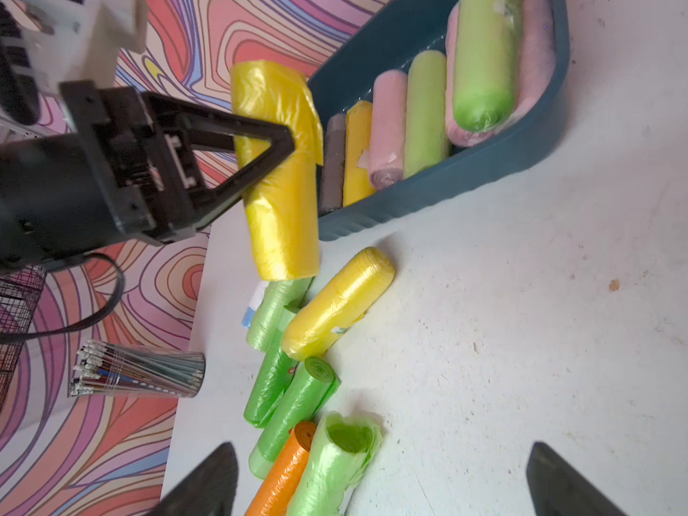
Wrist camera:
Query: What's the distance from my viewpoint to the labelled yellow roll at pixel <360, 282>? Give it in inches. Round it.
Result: approx. 13 in
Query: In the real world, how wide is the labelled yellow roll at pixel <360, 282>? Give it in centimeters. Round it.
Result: approx. 5 cm
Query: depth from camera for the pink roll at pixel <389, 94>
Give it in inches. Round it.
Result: approx. 15 in
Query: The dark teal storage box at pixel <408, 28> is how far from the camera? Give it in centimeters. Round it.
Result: approx. 39 cm
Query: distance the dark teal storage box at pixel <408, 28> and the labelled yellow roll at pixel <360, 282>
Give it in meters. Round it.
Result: approx. 0.30 m
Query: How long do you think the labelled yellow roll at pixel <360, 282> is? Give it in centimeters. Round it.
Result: approx. 16 cm
